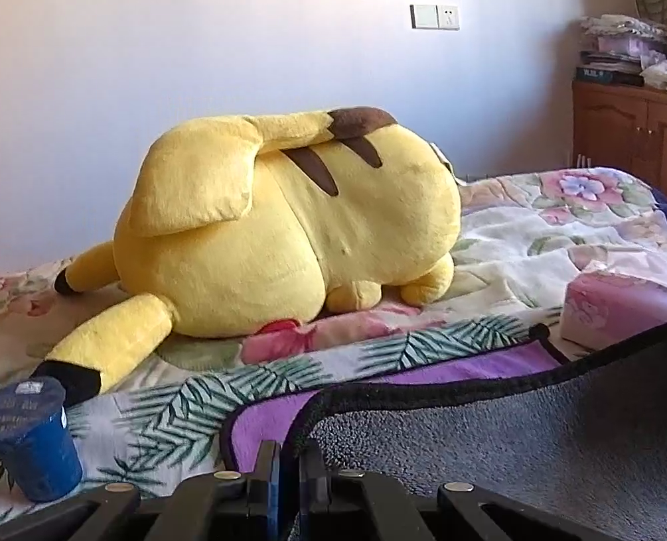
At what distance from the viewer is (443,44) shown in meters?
1.48

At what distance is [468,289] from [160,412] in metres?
0.37

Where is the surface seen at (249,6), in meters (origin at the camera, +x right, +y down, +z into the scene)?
(-0.226, -0.784, 1.294)

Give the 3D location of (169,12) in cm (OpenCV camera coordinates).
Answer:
(-44.8, -76.3, 123.6)

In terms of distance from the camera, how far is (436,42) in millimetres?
1475

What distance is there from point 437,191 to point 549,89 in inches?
56.22

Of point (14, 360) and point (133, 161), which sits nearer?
point (14, 360)

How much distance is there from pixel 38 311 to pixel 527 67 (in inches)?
65.92

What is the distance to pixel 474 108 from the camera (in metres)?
1.59

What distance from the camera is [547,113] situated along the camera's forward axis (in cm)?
165.8

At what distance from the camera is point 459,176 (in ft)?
5.47

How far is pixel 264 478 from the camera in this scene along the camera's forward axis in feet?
0.34

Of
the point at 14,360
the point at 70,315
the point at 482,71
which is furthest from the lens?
the point at 482,71

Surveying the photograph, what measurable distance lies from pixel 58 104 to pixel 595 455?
1.50 meters

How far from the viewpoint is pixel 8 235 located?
4.320 ft

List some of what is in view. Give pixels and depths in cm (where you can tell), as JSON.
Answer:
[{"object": "bed", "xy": [587, 223], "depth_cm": 76.5}, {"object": "towel", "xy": [521, 448]}]

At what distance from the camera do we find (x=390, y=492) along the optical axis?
0.09m

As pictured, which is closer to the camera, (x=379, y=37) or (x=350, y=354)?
(x=350, y=354)
